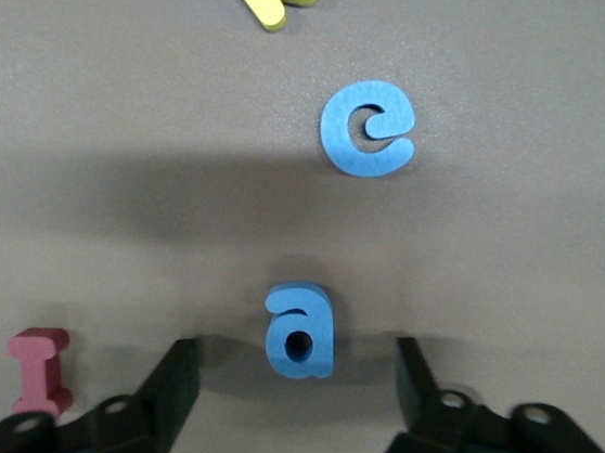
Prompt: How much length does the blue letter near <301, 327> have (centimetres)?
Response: 3.4

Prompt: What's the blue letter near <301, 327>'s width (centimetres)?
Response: 2.2

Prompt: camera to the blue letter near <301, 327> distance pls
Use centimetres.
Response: 14.3

